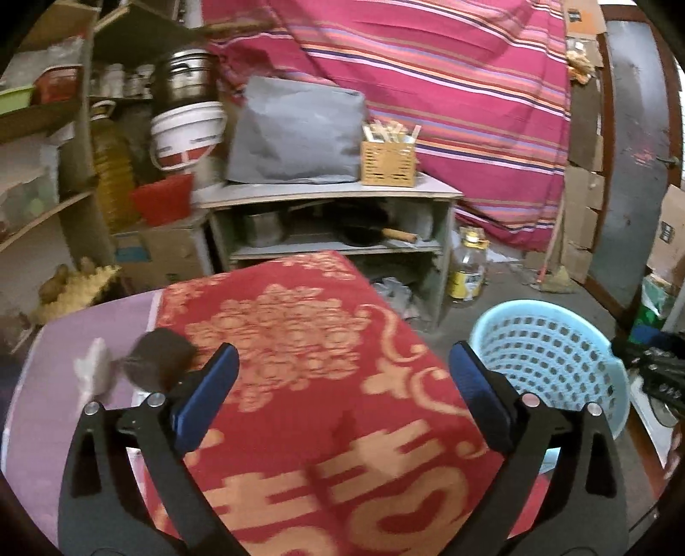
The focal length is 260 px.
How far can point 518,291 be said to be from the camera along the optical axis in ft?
3.91

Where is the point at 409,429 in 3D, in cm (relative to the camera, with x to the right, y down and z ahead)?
(6.0, 13.9, 20.0)

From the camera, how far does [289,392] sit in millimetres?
242

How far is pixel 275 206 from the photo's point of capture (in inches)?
33.30

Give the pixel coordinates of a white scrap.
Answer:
[94, 368]

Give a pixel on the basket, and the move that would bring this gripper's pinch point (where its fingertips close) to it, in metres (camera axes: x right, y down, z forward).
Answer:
[548,351], offset (0.332, 0.092, 0.185)

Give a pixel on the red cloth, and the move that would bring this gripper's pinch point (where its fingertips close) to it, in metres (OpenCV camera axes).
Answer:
[308, 342], offset (-0.039, 0.048, 0.171)

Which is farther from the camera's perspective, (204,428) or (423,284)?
(423,284)

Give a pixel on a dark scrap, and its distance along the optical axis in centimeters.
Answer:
[159,359], 21.6 centimeters

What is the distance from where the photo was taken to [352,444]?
0.629ft

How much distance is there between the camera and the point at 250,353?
0.941 ft

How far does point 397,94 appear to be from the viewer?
0.85 m

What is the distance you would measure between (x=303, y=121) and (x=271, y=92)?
0.16 meters

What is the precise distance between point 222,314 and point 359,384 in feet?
0.72

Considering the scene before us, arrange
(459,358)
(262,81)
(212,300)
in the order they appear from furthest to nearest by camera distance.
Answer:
(262,81), (212,300), (459,358)

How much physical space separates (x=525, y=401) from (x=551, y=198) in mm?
1633

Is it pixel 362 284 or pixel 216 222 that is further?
pixel 216 222

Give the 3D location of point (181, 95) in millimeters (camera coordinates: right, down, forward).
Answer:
(-555, -613, 632)

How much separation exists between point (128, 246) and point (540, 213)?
1.89 m

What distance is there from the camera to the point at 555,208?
1.16 metres

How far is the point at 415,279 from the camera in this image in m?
1.06
